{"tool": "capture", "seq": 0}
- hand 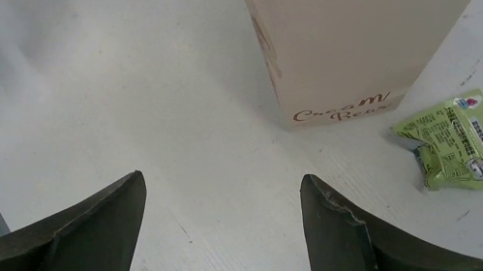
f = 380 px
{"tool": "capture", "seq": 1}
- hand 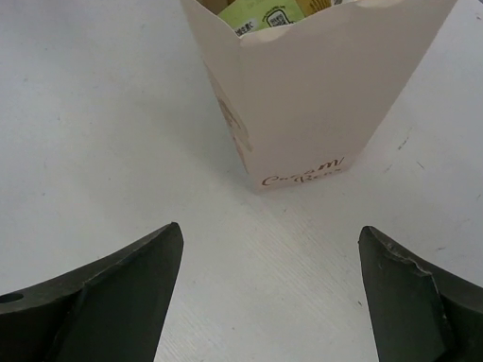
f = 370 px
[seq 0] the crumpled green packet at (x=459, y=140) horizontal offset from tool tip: right: 0.21 m
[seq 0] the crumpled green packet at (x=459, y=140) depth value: 0.36 m
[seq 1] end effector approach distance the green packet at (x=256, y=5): 0.18 m
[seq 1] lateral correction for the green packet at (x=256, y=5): left
